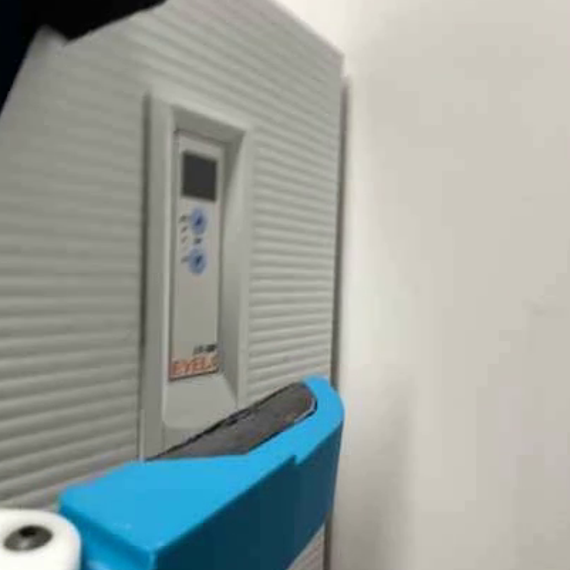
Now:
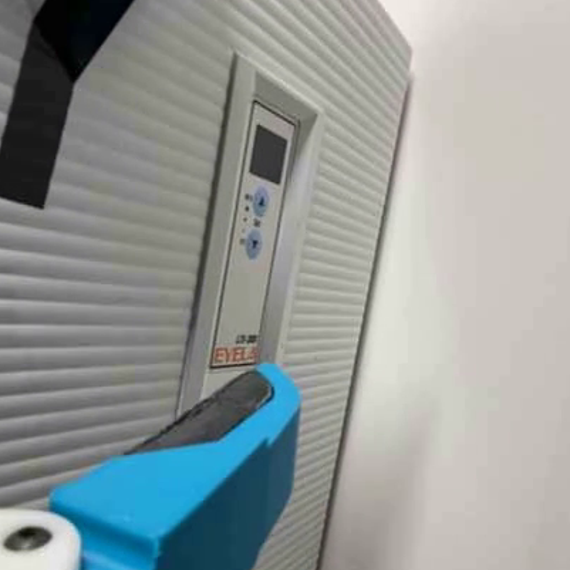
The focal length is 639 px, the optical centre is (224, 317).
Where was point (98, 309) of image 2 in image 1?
[43, 340]
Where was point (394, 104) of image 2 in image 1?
[330, 109]
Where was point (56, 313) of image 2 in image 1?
[0, 349]
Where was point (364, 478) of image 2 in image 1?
[356, 469]
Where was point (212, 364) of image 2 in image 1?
[171, 377]
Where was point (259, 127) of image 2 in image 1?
[185, 153]
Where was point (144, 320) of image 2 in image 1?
[91, 345]
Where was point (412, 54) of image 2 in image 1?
[344, 60]
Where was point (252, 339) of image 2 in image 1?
[211, 348]
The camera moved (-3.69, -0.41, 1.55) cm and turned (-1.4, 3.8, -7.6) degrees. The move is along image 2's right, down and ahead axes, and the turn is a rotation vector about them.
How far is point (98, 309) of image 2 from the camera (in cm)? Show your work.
Same point in image 1: (43, 340)
Lens distortion: small
Without the rotation = (43, 340) rotated by (1.4, -3.8, 7.6) degrees = (-4, 297)
Shift in x = -4 − 98 = -102 px
Pixels from centre = -4 − 224 = -228 px
Depth = (focal length × move right − pixels from centre × move ahead) ÷ shift = (639 × (-3.69) − (-228) × 1.55) ÷ (-102) = (-2357.91 − (-353.4)) ÷ (-102) = -2004.51 ÷ (-102) = 19.7 cm
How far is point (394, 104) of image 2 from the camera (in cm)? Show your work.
Same point in image 1: (330, 109)
Lens distortion: small
Without the rotation = (330, 109) rotated by (1.4, -3.8, 7.6) degrees = (315, 107)
Shift in x = 315 − 394 = -79 px
Pixels from centre = 315 − 224 = 91 px
Depth = (focal length × move right − pixels from centre × move ahead) ÷ shift = (639 × (-3.69) − 91 × 1.55) ÷ (-79) = (-2357.91 − 141.05) ÷ (-79) = -2498.96 ÷ (-79) = 31.6 cm
